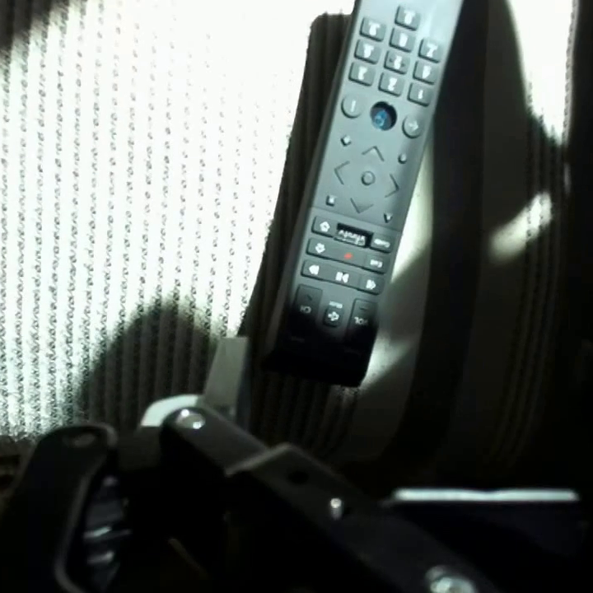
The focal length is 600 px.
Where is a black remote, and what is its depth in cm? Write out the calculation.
Location: (399, 35)
Endpoints: (310, 170), (411, 196)
Apparent span = √((411 − 310)² + (196 − 170)²) = 104 px
Real span ≈ 4.1 cm
Distance from the camera = focal length × real span / apparent span = 600 × 4.1 / 104 = 23.7 cm
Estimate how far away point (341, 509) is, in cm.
8.6
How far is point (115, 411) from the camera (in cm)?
26.4
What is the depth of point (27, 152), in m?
0.249
